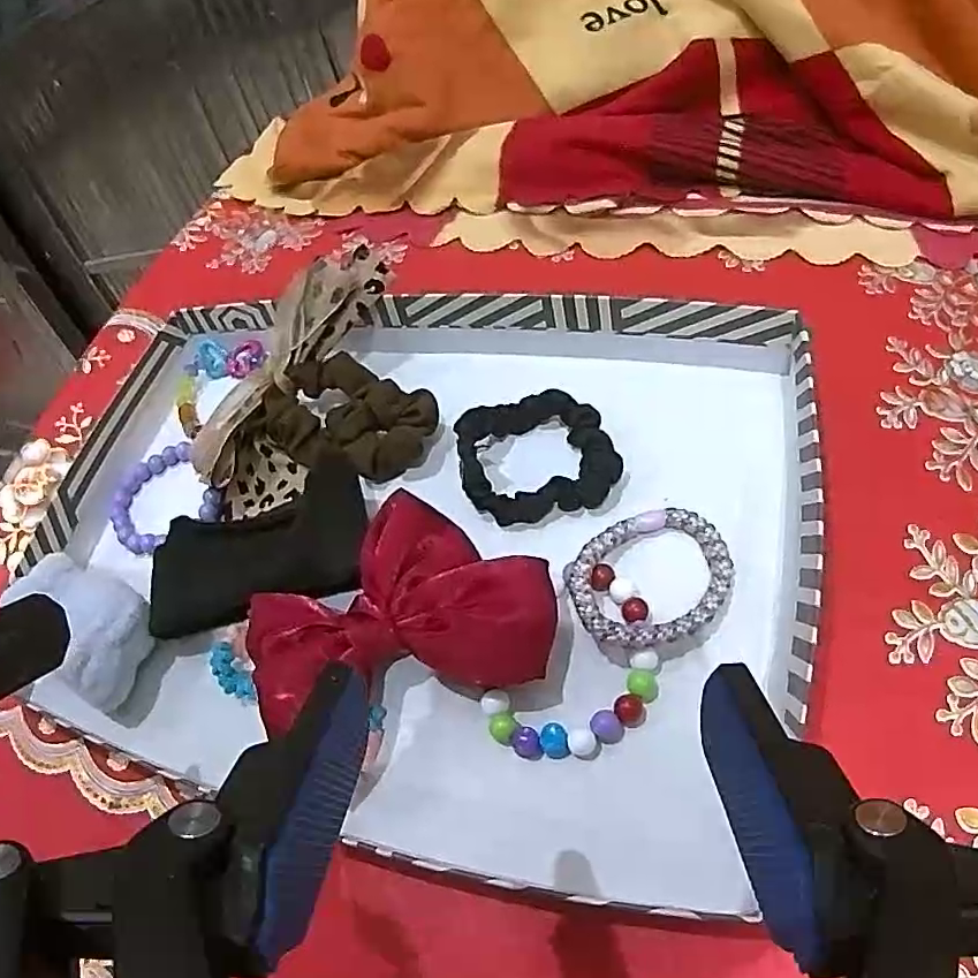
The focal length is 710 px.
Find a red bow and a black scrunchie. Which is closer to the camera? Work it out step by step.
Red bow: at (426, 593), depth ≈ 23.6 cm
Black scrunchie: at (593, 467), depth ≈ 27.4 cm
Compare the depths: 23.6 < 27.4
Closer: red bow
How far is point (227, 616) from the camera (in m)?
0.26
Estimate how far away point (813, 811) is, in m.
0.08
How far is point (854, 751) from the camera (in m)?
0.21
